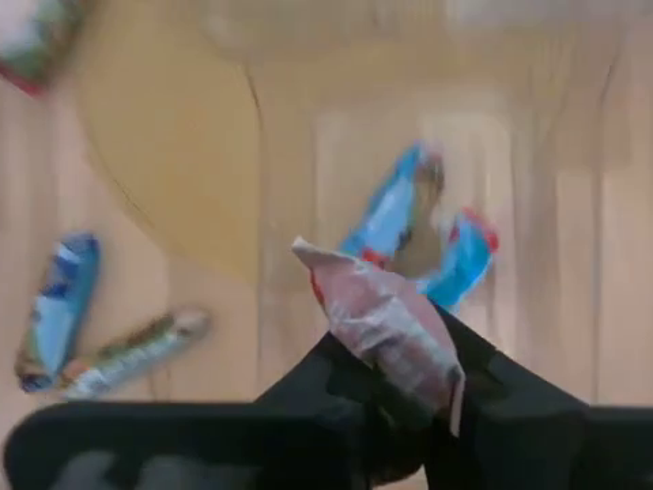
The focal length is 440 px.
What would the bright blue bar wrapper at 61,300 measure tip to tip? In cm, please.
12.6 cm or so.

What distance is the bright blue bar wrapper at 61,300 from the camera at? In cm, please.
Looks like 31.7 cm.

